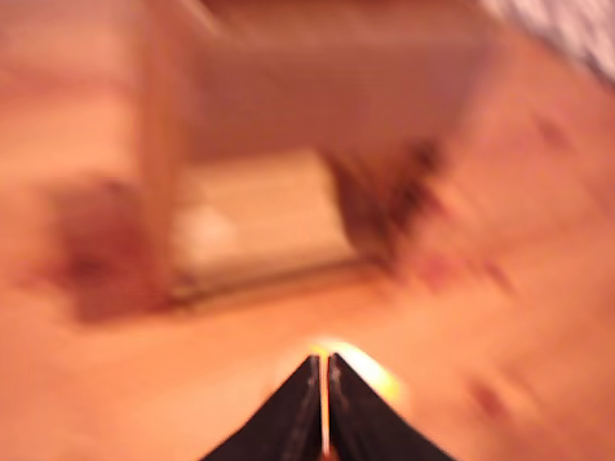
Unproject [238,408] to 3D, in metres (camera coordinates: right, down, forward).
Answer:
(-0.033, 0.085, 0.276)

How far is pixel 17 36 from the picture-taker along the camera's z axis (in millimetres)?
460

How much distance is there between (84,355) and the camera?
0.276m

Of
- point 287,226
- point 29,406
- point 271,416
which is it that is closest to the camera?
point 271,416

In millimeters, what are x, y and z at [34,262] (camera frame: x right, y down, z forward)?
(-146, 17, 311)

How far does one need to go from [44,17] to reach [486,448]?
463mm

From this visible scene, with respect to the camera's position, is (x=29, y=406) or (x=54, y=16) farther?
(x=54, y=16)

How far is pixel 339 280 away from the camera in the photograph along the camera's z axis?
0.347m

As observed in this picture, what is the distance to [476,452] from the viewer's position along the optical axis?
28.7 cm

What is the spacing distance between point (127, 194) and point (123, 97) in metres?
0.106

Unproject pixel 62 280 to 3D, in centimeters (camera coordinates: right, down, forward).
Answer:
(-12.9, 2.7, 30.5)

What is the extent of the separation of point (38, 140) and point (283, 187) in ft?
0.534

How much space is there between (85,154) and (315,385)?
1.042ft

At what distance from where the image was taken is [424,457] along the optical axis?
0.083m

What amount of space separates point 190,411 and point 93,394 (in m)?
0.044

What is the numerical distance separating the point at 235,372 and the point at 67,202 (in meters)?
0.151

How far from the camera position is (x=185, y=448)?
0.846ft

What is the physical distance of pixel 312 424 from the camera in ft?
0.323

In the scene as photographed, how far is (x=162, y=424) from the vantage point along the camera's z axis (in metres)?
0.262

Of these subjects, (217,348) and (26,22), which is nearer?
(217,348)

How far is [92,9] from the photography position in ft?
1.671

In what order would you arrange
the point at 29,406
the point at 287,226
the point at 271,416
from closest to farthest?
1. the point at 271,416
2. the point at 29,406
3. the point at 287,226

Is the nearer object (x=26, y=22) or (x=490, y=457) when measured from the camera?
(x=490, y=457)
